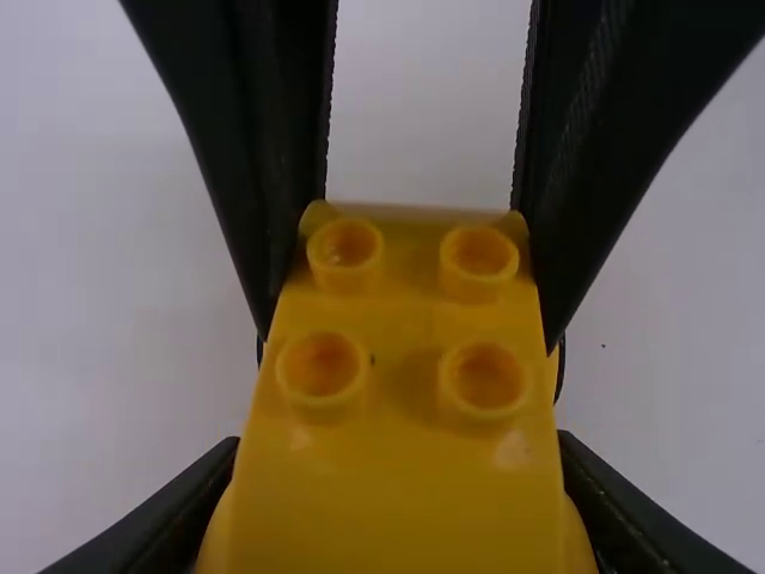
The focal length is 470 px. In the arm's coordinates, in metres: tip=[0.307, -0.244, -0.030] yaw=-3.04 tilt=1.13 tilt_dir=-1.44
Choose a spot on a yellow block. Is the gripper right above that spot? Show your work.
Yellow block: pixel (399, 443)
Going straight down, the gripper lands at: (395, 461)
Error right in the picture ≈ 0.004 m
Error up in the picture ≈ -0.012 m (measured in the arm's xy plane; from this camera angle, the point appears above the landing spot)
Picture right, in the arm's axes = (cos(yaw), sin(yaw)) = (cos(-3.04), sin(-3.04)) = (-0.995, -0.101)
Picture up, in the arm's axes = (-sin(yaw), cos(yaw)) = (0.101, -0.995)
Move = error right × picture right + error up × picture up = 0.004 × (-0.995, -0.101) + (-0.012) × (0.101, -0.995) = (-0.005, 0.012) m
Goal = tip + move = (0.307, -0.244) + (-0.005, 0.012) = (0.302, -0.232) m
Length of the move = √((-0.005)² + 0.012²) = 0.013 m
Lined up (within 0.02 m)? 0.013 < 0.02, so yes
